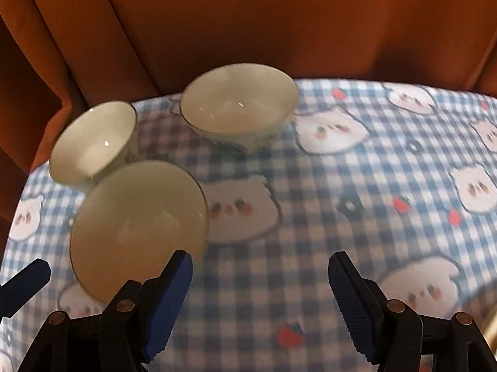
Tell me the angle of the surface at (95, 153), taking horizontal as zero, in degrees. 48 deg
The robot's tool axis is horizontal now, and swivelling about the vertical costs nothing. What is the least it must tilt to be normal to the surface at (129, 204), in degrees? 34 deg
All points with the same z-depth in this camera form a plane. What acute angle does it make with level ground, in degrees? 33 deg
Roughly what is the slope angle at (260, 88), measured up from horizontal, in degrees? 52 deg
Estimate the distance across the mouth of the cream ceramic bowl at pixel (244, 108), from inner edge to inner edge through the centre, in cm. 11.6cm
